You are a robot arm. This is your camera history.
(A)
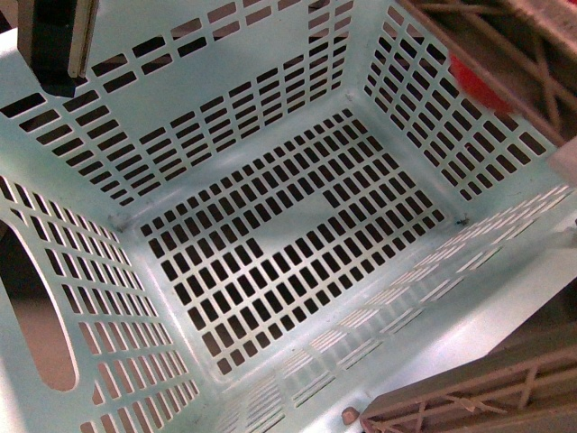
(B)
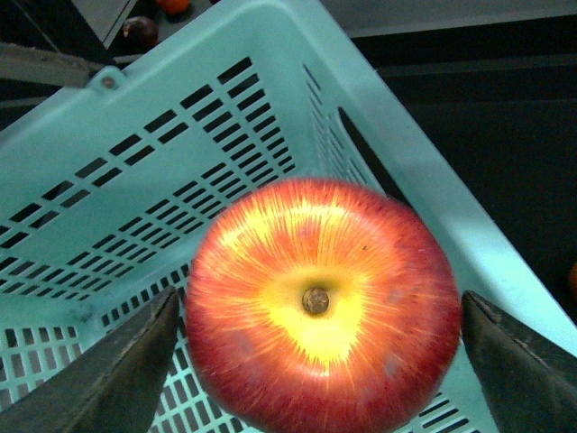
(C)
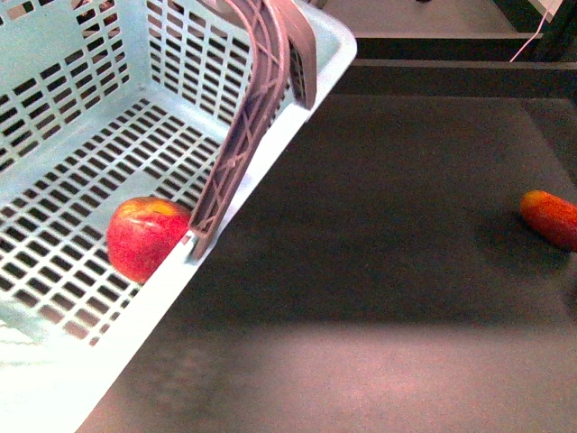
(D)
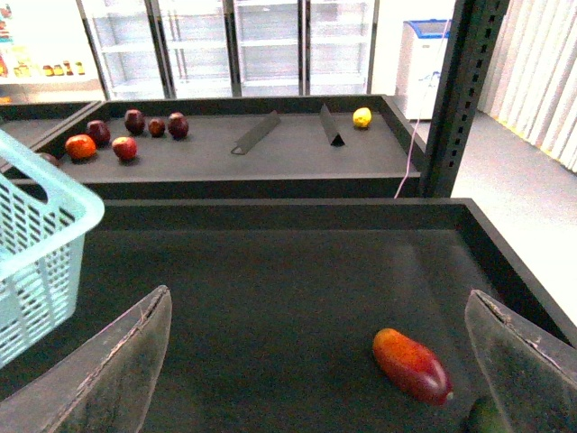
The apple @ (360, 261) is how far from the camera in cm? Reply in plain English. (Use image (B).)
About 8.3 cm from the camera.
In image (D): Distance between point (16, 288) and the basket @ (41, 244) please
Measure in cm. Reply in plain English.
roughly 5.1 cm
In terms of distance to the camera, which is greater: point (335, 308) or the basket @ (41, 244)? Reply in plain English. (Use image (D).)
The more distant is point (335, 308).
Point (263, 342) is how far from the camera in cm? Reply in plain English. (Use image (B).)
I'd say 8.1 cm.
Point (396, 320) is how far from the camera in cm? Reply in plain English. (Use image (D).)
Approximately 59.4 cm.
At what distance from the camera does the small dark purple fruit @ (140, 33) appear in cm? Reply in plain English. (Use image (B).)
About 88.0 cm from the camera.
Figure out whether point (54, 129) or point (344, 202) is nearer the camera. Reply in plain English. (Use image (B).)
That's point (344, 202).
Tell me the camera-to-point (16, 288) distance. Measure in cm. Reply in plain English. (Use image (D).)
Roughly 34.6 cm.
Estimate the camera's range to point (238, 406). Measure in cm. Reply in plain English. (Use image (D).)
Its depth is about 47.9 cm.
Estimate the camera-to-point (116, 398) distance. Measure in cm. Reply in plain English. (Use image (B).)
I'd estimate 6.9 cm.
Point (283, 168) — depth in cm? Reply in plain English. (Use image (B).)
It's about 34.8 cm away.
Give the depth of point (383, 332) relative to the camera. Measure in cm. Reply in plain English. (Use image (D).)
53.2 cm or so.
